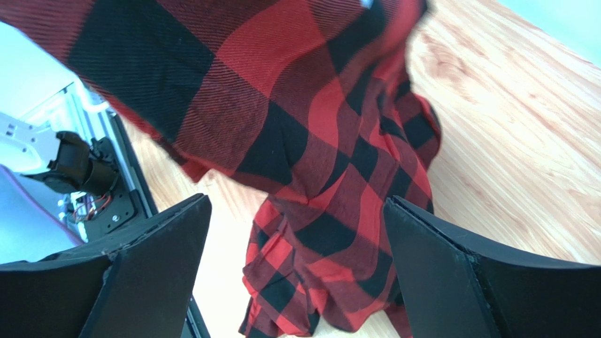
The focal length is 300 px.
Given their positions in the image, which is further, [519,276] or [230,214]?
[230,214]

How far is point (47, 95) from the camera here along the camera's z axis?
72.5 centimetres

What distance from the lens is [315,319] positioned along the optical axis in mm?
414

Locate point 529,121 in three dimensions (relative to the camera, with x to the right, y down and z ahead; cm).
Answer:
(34.4, -6.9, 44.2)

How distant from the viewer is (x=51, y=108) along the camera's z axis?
0.70 meters

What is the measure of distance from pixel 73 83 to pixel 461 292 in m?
0.89

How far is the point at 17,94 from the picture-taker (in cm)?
72.5

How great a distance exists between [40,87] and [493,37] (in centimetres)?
97.5

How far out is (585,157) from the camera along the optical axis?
409 millimetres

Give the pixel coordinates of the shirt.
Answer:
(310,141)

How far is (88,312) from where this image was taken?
0.07 meters

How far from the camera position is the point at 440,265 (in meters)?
0.09

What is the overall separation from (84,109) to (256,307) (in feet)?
1.91

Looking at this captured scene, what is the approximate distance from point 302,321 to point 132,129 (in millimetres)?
502

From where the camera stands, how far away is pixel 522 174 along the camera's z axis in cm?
42.0

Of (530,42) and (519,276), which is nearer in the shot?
(519,276)

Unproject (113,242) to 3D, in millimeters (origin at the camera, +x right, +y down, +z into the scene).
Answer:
(-54, 22, 88)
